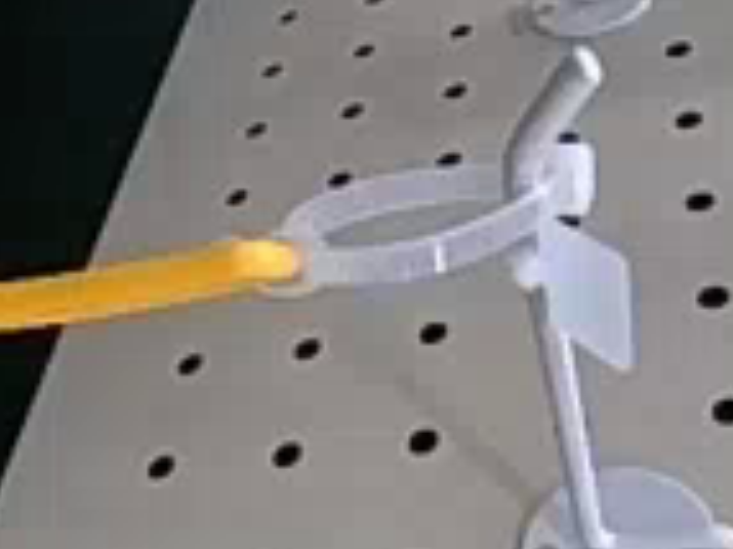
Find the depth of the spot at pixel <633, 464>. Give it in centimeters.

The camera is 20.1 centimeters from the spot at pixel <633, 464>.

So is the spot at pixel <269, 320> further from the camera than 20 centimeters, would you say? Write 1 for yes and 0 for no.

1

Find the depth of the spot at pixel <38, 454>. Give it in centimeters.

Depth: 24.9 centimeters.

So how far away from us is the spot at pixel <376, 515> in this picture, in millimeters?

It's roughly 210 millimeters from the lens.

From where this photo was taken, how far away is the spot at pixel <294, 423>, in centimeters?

23.3 centimeters or so.

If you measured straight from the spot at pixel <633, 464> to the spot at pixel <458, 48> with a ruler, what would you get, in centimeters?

My estimate is 15.3 centimeters.

